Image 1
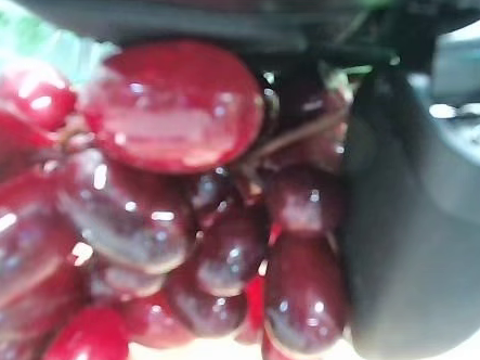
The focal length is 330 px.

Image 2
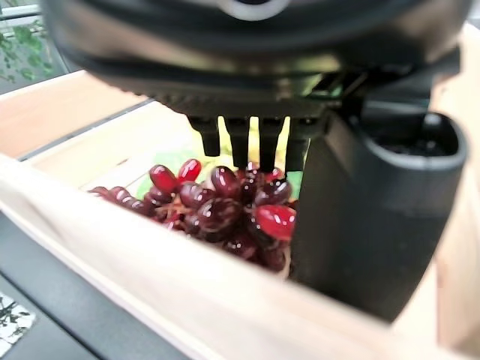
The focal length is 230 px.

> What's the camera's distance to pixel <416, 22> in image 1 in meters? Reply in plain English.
The depth is 0.052 m.
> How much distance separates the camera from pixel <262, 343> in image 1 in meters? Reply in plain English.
Depth: 0.087 m.
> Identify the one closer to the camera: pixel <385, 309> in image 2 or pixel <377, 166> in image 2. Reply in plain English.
Pixel <377, 166> in image 2 is the nearer one.
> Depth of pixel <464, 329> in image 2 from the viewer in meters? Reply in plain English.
Looks like 0.118 m.
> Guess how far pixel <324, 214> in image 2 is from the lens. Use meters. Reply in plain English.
About 0.070 m.
